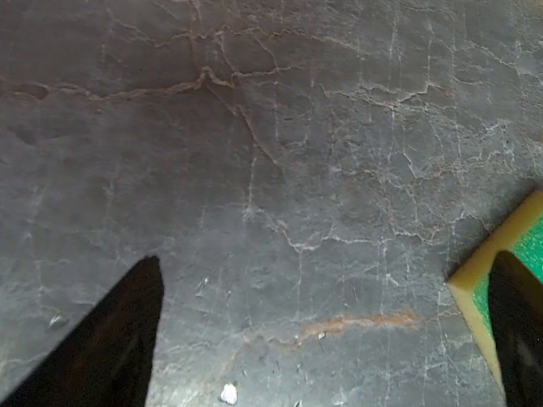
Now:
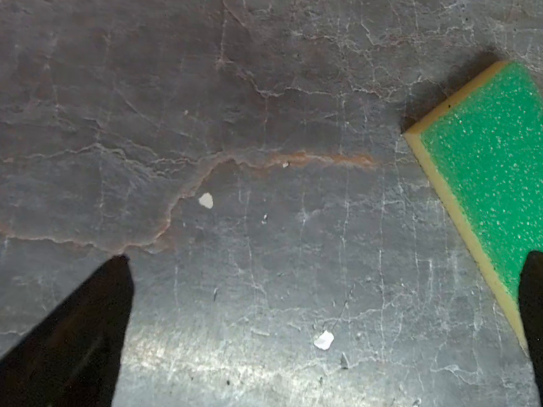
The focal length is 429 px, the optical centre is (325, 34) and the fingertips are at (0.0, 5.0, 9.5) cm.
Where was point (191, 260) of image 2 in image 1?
out of view
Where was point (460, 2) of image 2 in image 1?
[501, 123]
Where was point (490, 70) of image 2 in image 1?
[534, 203]
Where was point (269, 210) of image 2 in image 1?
[302, 395]
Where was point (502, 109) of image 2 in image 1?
out of view
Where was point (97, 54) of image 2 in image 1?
[96, 213]
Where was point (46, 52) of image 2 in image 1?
[27, 215]
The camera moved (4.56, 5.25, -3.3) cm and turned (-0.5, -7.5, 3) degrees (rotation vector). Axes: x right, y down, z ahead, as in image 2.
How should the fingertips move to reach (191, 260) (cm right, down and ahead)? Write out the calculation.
Match in image 1: out of view, so can't triangulate
Estimated depth: about 18.7 cm
Right of the camera: about -5.9 cm
Down from the camera: about 9.3 cm
Offset = (right, down, depth) - fingertips = (-5.9, 9.3, 18.7) - (0.0, 5.0, 9.5) = (-5.9, 4.3, 9.2) cm
Between the fingers? no
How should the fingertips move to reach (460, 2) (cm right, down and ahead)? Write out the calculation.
Match in image 1: (501, 123)
Lens distortion: small
Corrected for the turn = (501, 123) rotated by (0.5, 7.5, -3) degrees = (575, 113)
Parallax in x = 575 - 460 = 115 px
Pixels from centre = 575 - 325 = 250 px
Depth = (focal length * move right - pixels from centre * move ahead) / parallax = (429 * 4.56 - 250 * (-3.3)) / 115 = (1956.24 - (-825)) / 115 = 2781.24 / 115 = 24.2 cm
Right of the camera: about 7.6 cm
Down from the camera: about -1.6 cm
Offset = (right, down, depth) - fingertips = (7.6, -1.6, 24.2) - (0.0, 5.0, 9.5) = (7.6, -6.6, 14.7) cm
Between the fingers? no
